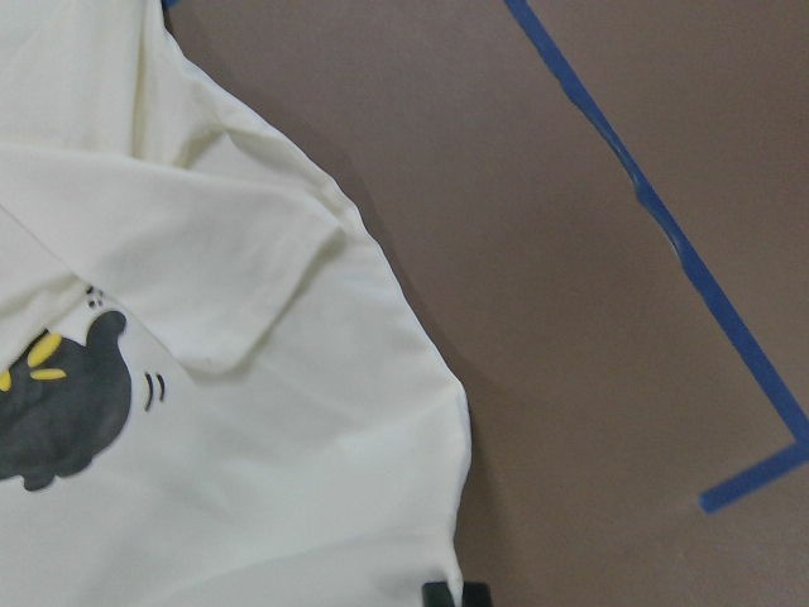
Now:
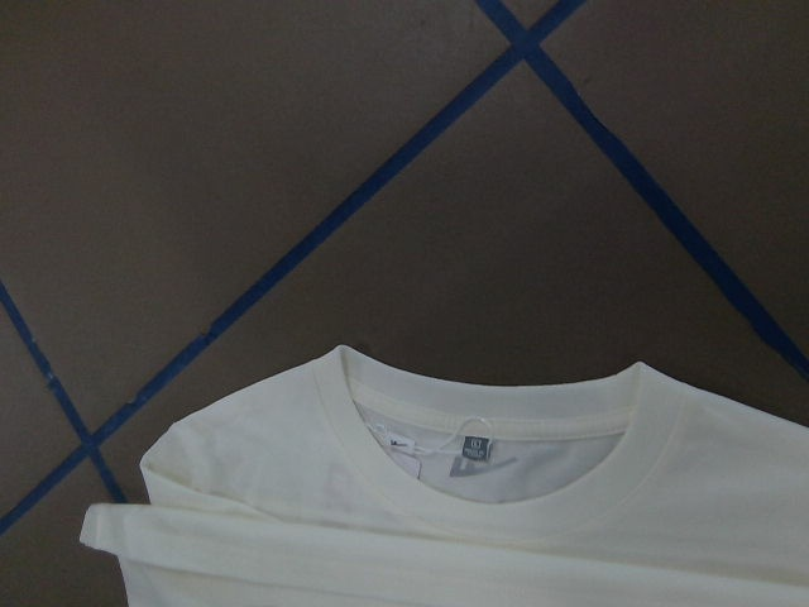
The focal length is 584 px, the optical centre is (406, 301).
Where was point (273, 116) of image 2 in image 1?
out of view
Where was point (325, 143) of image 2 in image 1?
out of view
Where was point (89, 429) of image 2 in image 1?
out of view
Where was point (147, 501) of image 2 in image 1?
out of view
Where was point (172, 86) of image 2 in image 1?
out of view
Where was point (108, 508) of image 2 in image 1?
out of view
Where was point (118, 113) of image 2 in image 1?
out of view
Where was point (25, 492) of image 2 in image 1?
out of view
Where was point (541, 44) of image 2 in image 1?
out of view
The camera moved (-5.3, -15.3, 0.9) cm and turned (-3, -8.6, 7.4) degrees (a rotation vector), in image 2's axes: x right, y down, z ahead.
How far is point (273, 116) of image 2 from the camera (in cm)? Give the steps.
Same point in image 1: out of view, so can't triangulate
Depth ≈ 36.8 cm
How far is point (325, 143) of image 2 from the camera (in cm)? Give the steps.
Same point in image 1: out of view, so can't triangulate
Depth ≈ 35.6 cm
